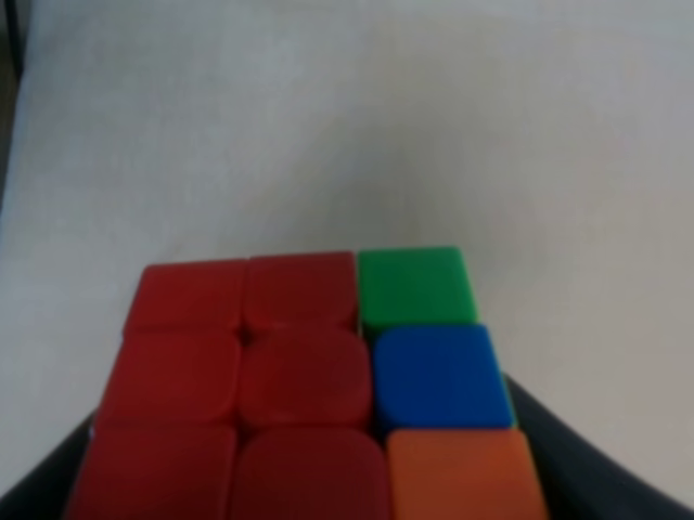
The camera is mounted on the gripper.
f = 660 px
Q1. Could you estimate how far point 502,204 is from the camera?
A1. About 0.424m from the camera.

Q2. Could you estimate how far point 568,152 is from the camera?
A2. About 0.449m from the camera.

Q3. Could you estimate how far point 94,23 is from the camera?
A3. About 0.391m from the camera.

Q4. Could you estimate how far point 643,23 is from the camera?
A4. About 0.502m from the camera.

